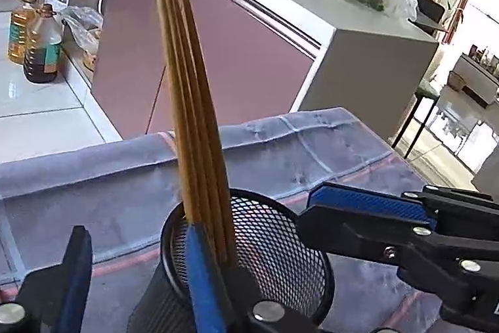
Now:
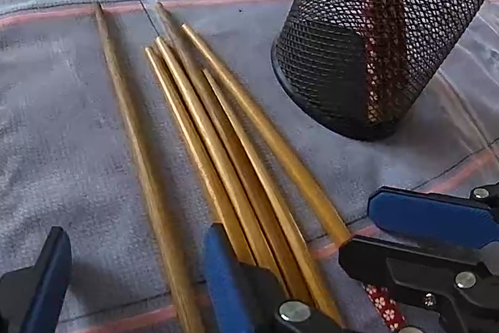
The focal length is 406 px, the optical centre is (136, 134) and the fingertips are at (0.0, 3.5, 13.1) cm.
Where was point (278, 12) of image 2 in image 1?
[138, 282]
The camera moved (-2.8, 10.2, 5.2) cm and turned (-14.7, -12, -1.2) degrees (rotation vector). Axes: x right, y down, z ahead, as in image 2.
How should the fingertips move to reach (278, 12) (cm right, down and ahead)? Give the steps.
In image 1: (138, 282)
Lens distortion: too large to triangulate
Depth by eye: about 22.2 cm
Right of the camera: about 8.4 cm
Down from the camera: about -7.2 cm
From the fingertips = (right, down, depth) - fingertips = (8.4, -7.2, 22.2) - (0.0, 3.5, 13.1) = (8.4, -10.7, 9.1) cm
Between the fingers? no
